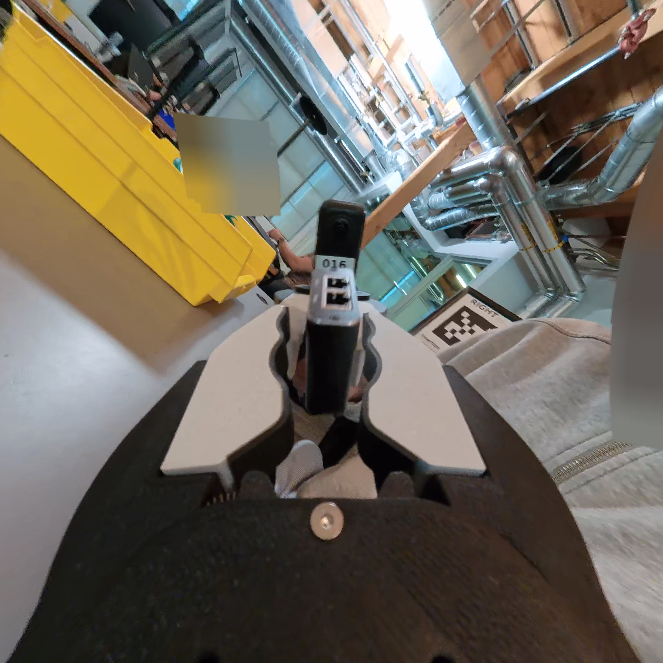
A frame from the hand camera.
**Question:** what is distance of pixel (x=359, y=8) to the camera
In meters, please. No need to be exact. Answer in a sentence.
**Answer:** Looking through the camera, pixel (x=359, y=8) is about 3.39 meters away.

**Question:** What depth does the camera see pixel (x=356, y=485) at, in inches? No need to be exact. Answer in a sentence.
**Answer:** The camera is separated from pixel (x=356, y=485) by 10 inches.

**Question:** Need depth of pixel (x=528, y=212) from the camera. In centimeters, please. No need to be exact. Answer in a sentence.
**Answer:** From the viewpoint of this photo, pixel (x=528, y=212) is 236 centimeters away.

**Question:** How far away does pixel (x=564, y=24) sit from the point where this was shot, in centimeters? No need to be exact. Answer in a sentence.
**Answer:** In this image, the depth of pixel (x=564, y=24) is roughly 205 centimeters.

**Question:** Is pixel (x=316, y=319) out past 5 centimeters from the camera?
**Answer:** Yes.

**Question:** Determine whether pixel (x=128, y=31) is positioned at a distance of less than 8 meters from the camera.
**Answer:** Yes.

